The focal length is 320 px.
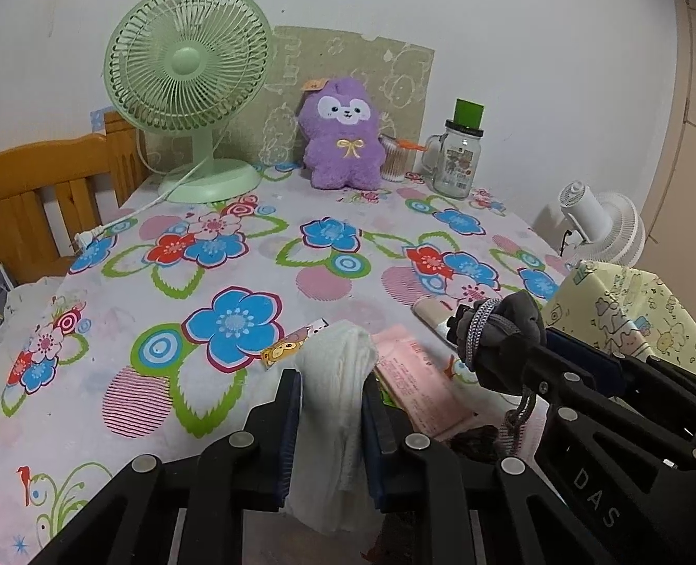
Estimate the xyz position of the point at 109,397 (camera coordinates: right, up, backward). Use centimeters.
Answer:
(-16.9, -8.1, -17.1)

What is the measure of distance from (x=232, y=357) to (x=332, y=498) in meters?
0.16

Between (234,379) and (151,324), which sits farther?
(151,324)

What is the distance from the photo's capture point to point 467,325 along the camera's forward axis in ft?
0.55

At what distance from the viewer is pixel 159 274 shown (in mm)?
284

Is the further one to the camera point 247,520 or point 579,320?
point 579,320

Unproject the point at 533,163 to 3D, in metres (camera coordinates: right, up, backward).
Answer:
(0.495, 0.318, -0.706)

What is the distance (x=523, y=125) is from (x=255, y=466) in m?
0.85

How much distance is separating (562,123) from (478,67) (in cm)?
31.4

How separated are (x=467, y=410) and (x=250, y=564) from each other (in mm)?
154

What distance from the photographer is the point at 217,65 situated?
291 mm

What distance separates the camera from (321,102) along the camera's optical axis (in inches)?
18.81

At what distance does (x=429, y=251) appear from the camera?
38.7 centimetres

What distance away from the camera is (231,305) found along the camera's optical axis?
26.7 centimetres

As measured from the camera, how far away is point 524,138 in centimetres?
65.9

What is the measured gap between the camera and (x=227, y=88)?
1.053ft

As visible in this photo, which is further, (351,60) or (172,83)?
(351,60)

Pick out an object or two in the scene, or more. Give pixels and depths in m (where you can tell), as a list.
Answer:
- wooden headboard (15, 204)
- green desk fan (189, 84): 0.290 m
- white cloth (337, 402): 0.097 m
- pink packet (418, 386): 0.187 m
